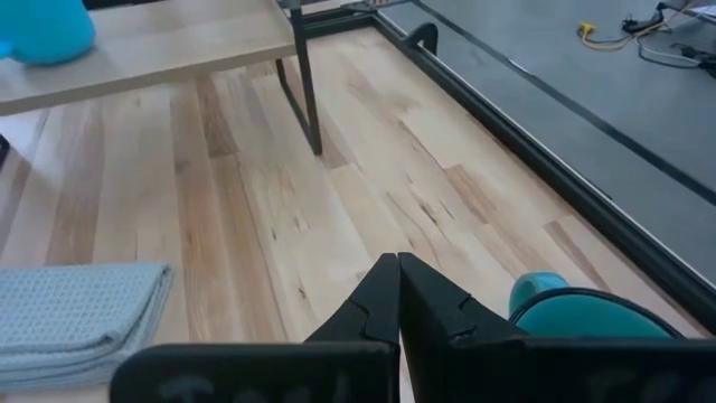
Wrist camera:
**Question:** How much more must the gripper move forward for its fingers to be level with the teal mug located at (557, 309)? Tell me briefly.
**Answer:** Close to 89 millimeters.

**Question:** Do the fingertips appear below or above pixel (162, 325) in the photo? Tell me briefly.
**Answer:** In the photo, the fingertips are above pixel (162, 325).

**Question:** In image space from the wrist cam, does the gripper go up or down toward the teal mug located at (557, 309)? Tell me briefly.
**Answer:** In the picture, down.

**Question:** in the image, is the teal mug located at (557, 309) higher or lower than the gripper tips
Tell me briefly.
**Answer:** The teal mug located at (557, 309) is lower in the image.

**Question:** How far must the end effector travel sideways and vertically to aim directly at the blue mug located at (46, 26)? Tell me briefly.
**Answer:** 293 millimeters to the left and 90 millimeters up.

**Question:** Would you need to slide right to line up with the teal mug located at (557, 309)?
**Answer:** yes

